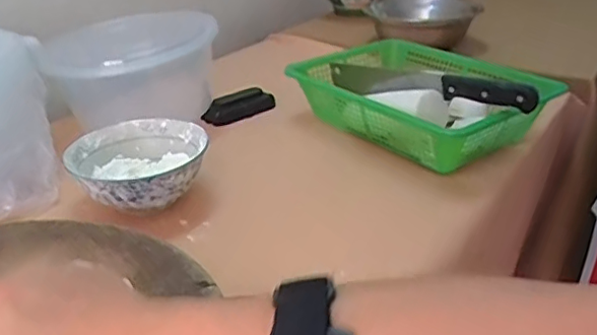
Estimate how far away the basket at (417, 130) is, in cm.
76.4
